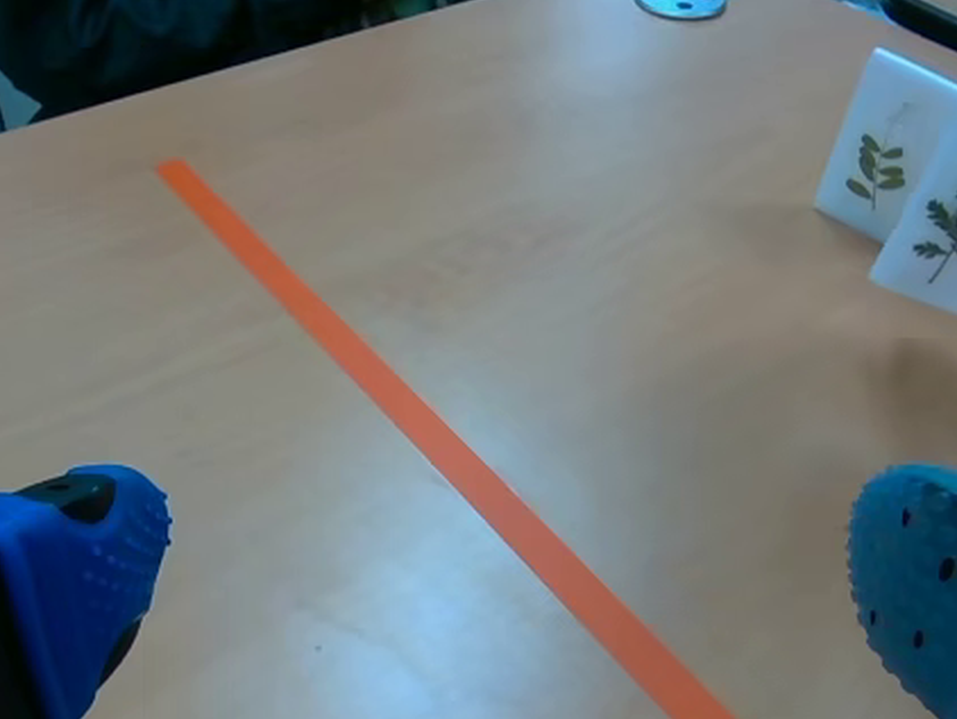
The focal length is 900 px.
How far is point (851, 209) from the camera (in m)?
0.52
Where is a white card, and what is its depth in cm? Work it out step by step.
Position in the image: (901, 107)
Edges: (848, 225), (925, 71)
Apparent size = √((925 - 848)² + (225 - 71)²) = 172 px
True size ≈ 9.0 cm
Depth = focal length × true size / apparent size = 900 × 9.0 / 172 = 47.1 cm
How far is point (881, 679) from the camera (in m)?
0.33
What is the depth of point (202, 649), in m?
0.33
